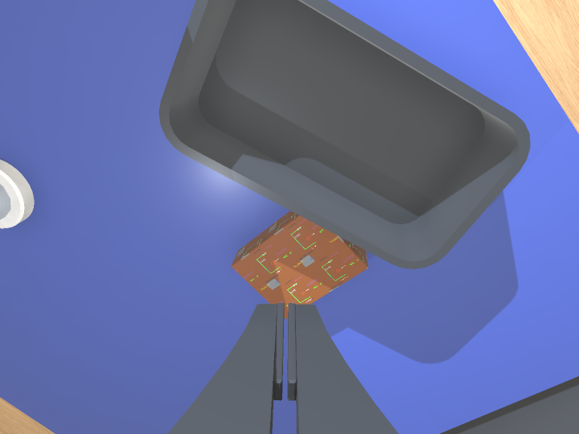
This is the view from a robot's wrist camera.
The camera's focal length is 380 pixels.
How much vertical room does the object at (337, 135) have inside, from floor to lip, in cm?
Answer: 7.8 cm.
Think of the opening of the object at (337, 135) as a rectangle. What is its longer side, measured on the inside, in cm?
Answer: 27.3 cm.
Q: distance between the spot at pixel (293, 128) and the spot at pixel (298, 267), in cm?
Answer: 15.6 cm.
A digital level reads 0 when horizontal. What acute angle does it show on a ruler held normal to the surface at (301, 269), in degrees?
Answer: 90°.
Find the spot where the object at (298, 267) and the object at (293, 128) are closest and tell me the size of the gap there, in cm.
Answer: 0.6 cm.
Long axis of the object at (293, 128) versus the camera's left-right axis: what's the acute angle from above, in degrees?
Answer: 28°.
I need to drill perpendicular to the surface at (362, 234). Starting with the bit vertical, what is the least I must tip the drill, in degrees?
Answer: 89°.
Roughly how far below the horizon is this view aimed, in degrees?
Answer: 63°.
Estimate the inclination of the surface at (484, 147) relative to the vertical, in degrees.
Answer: 0°.
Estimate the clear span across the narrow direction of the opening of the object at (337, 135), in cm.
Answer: 14.6 cm.
